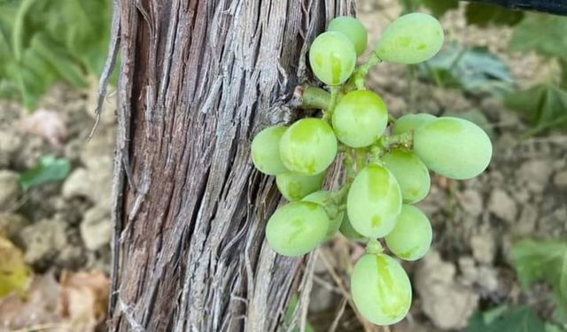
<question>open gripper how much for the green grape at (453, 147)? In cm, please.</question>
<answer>~2 cm</answer>
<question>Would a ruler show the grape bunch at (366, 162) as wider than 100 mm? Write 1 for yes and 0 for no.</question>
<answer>0</answer>
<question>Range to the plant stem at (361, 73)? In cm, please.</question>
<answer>~33 cm</answer>
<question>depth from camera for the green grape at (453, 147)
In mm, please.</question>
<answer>~320 mm</answer>
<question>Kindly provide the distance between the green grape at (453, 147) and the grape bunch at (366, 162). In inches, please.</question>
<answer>~1 in</answer>
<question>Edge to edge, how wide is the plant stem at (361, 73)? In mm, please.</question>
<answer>~4 mm</answer>
